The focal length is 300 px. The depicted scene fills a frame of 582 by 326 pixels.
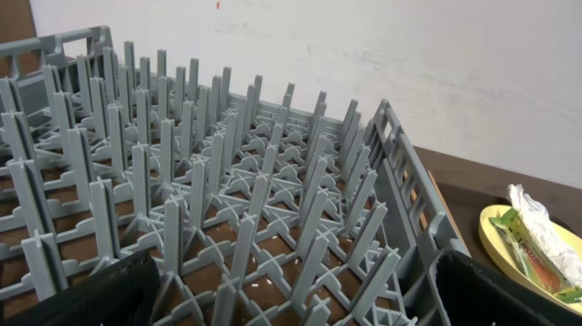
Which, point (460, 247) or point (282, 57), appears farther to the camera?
point (282, 57)

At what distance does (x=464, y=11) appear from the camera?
0.493m

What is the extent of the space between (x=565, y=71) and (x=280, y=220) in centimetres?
59.1

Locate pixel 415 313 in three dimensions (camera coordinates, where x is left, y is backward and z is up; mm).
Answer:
(-109, -257, -132)

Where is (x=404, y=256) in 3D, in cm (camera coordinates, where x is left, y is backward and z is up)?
(-11.0, -28.7, -9.1)

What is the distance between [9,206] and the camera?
0.897ft

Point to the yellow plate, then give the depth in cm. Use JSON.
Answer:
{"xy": [501, 249], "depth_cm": 37.0}

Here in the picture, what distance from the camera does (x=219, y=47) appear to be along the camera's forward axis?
21.71 inches

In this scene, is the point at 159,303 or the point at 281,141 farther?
the point at 281,141

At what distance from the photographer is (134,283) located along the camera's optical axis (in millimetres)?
83

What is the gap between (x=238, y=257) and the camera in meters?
0.221

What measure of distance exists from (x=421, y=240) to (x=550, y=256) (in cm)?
23.3

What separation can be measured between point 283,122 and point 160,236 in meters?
0.273

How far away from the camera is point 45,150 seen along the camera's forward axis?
1.122 feet

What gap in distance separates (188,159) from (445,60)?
47.3cm

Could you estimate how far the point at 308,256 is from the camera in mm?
216

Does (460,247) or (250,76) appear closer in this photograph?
(460,247)

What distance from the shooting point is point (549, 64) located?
51.9 cm
